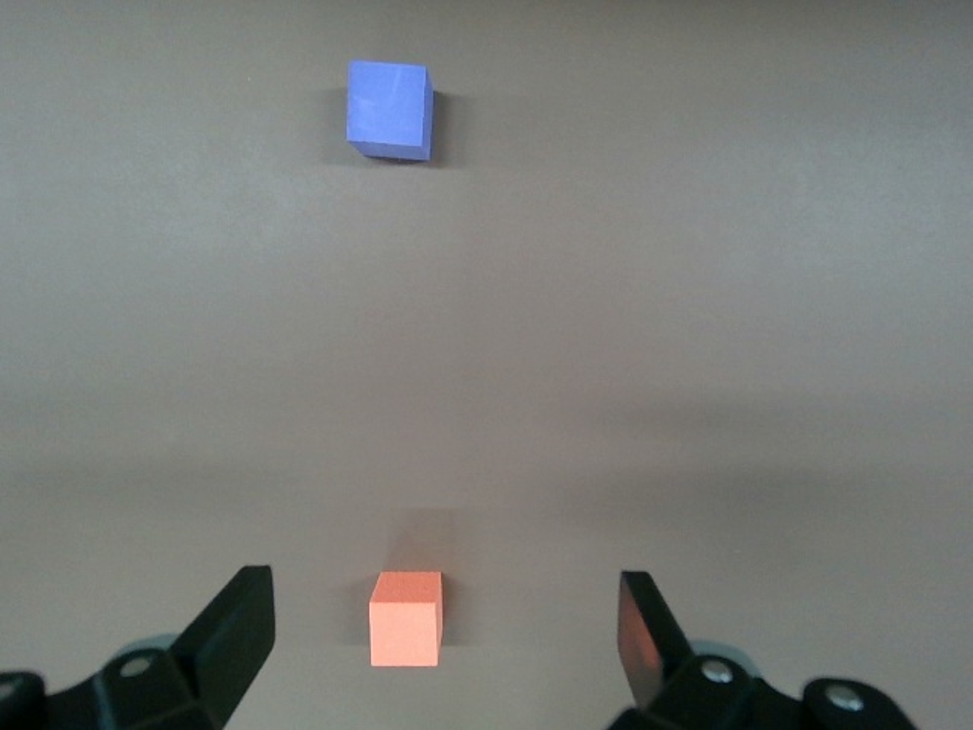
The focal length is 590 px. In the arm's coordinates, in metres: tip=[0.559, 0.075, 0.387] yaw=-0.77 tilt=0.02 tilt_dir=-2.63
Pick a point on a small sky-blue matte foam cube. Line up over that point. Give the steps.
Small sky-blue matte foam cube: at (389, 95)
Going straight down, the gripper lands at: (476, 376)
Offset right in the image ≈ -0.064 m
Offset up in the image ≈ 0.232 m
Image right, in the arm's axes = (cos(yaw), sin(yaw)) = (cos(-0.77), sin(-0.77)) = (0.718, -0.696)
Image up, in the arm's axes = (-sin(yaw), cos(yaw)) = (0.696, 0.718)
Move = offset right × image right + offset up × image up = -0.064 × (0.718, -0.696) + 0.232 × (0.696, 0.718) = (0.116, 0.211) m
Target = tip + move = (0.559, 0.075) + (0.116, 0.211) = (0.675, 0.286) m
Length of the move = √(0.116² + 0.211²) = 0.241 m
Lined up before moving (within 0.02 m)? 0.241 ≥ 0.02, so no
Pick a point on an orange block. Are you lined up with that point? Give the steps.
Orange block: at (406, 599)
Going straight down, the gripper lands at: (476, 376)
Offset right in the image ≈ -0.066 m
Offset up in the image ≈ -0.199 m
Image right, in the arm's axes = (cos(yaw), sin(yaw)) = (cos(-0.77), sin(-0.77)) = (0.718, -0.696)
Image up, in the arm's axes = (-sin(yaw), cos(yaw)) = (0.696, 0.718)
Move = offset right × image right + offset up × image up = -0.066 × (0.718, -0.696) + (-0.199) × (0.696, 0.718) = (-0.186, -0.097) m
Target = tip + move = (0.559, 0.075) + (-0.186, -0.097) = (0.373, -0.022) m
Length of the move = √((-0.186)² + (-0.097)²) = 0.210 m
Lined up (within 0.02 m)? 0.210 ≥ 0.02, so no
